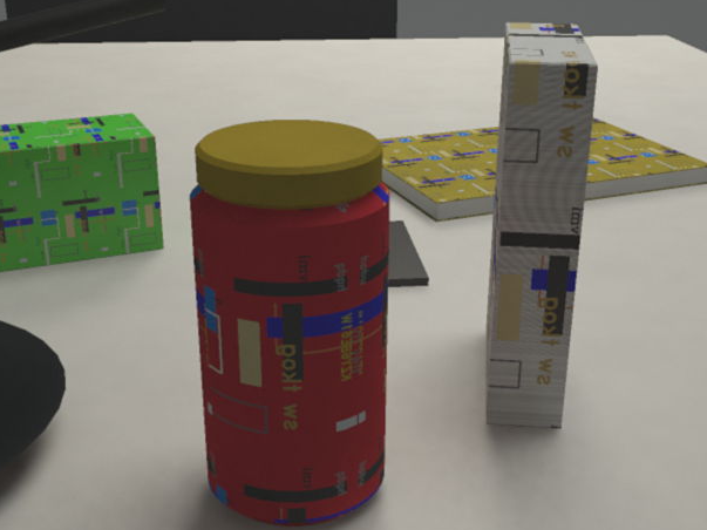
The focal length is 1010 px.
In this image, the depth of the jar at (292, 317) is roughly 36.0 centimetres.
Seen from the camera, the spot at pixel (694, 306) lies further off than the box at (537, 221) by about 16.5 centimetres.
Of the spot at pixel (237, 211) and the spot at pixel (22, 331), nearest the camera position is the spot at pixel (237, 211).
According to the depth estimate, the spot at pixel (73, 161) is 63.5 centimetres from the camera.
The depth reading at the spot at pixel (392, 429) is 47.0 centimetres.
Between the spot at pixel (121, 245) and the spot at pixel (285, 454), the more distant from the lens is the spot at pixel (121, 245).
